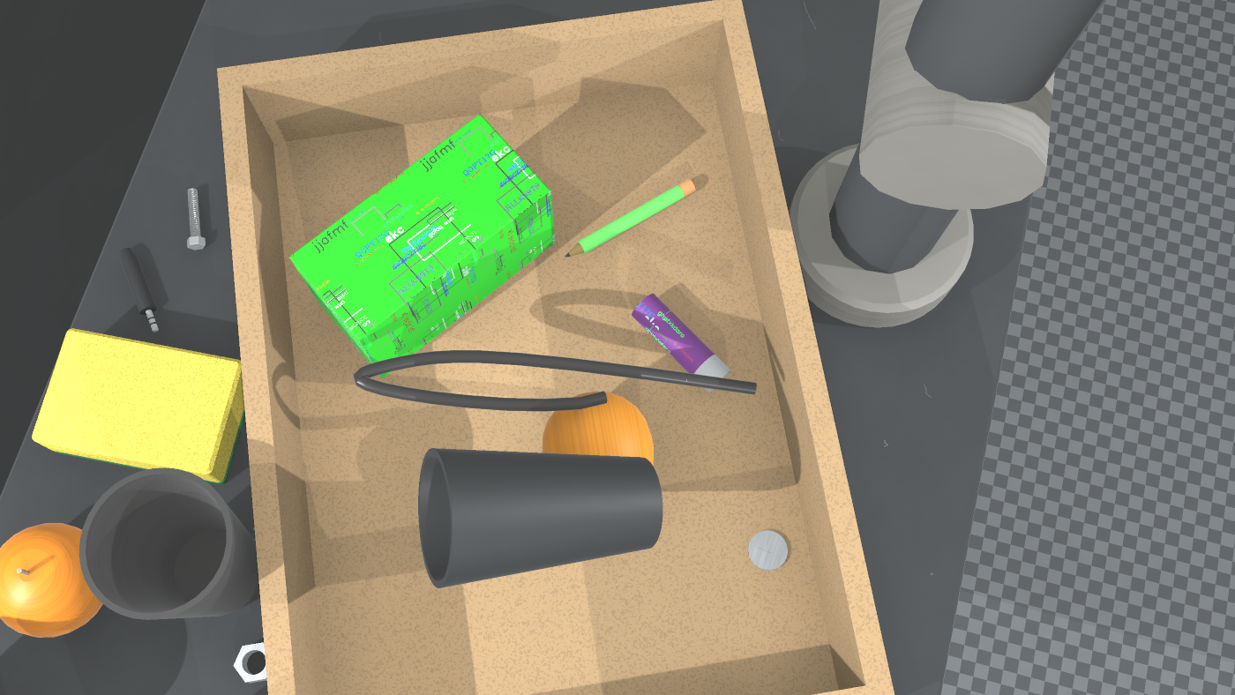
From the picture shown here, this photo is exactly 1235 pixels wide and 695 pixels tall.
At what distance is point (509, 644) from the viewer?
696 millimetres

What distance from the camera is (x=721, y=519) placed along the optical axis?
71.8 centimetres

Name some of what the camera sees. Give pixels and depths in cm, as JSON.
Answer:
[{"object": "cup", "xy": [168, 549], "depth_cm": 69.3}, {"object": "pen", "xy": [632, 218], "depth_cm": 76.2}]

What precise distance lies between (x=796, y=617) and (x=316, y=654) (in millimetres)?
260

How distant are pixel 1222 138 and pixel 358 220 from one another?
120.4 centimetres

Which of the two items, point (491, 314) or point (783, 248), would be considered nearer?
point (783, 248)

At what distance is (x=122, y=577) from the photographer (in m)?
0.638

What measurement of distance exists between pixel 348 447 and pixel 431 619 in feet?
0.358

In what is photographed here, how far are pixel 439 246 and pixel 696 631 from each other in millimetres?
252

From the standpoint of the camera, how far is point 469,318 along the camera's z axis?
0.751m

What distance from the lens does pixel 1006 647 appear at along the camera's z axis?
4.378ft

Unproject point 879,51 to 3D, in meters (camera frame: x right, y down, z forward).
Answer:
(0.118, -0.134, 0.576)

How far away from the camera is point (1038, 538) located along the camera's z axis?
1369mm

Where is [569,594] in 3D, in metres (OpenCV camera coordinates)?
(-0.027, 0.136, 0.704)

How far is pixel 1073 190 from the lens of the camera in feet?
4.889

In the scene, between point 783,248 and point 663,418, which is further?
point 663,418

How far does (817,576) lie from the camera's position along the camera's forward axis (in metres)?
0.703
